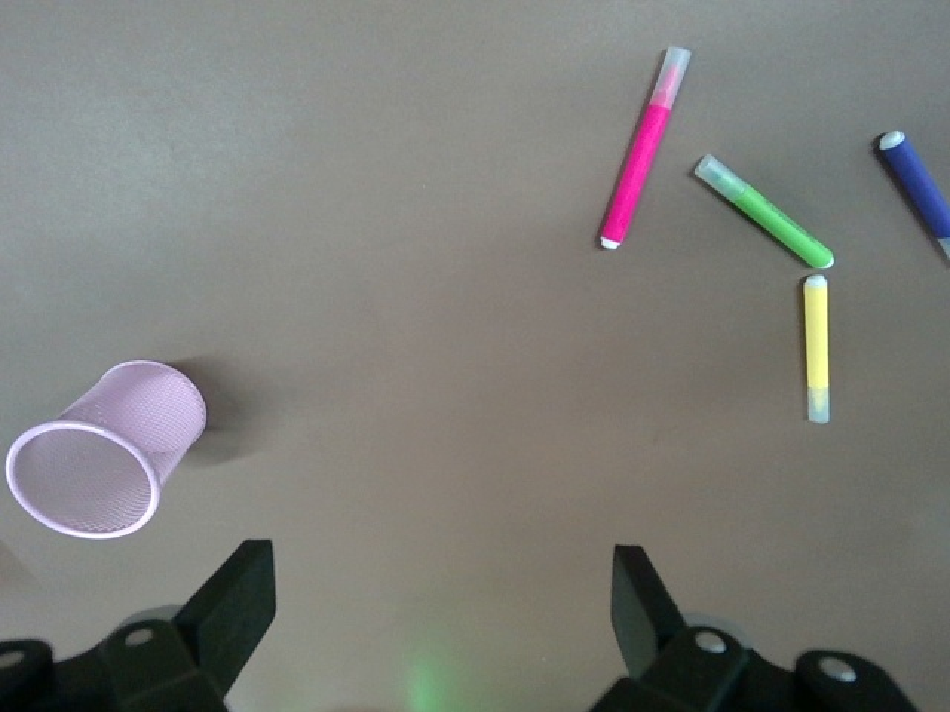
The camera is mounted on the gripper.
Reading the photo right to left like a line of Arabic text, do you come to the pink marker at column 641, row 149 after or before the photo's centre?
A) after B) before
B) before
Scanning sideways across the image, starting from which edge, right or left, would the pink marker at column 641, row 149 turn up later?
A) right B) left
B) left
